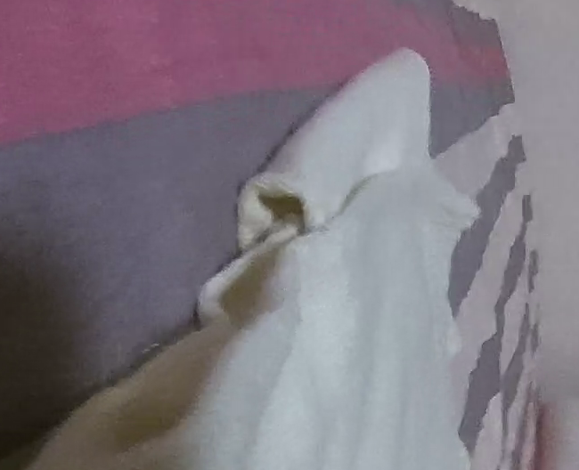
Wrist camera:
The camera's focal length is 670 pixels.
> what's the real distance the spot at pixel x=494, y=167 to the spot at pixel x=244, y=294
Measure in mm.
717
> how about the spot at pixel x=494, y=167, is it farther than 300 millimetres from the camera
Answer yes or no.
Yes.
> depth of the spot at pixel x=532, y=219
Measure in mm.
1173
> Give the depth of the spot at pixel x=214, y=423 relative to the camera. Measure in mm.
103
